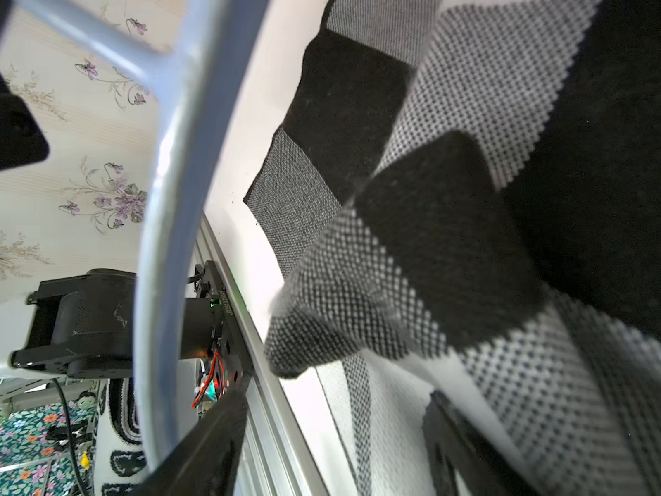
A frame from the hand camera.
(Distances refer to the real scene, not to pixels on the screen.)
The direct distance between the point at x=81, y=280 and the point at x=27, y=155 works out to 0.197 meters.
The point at x=122, y=469 is at a depth of 0.422 meters.
The distance between the lens and the point at x=81, y=280 is 0.242 meters.
When the point at x=85, y=201 and the point at x=92, y=376 are compared by camera distance, the farther is the point at x=85, y=201.
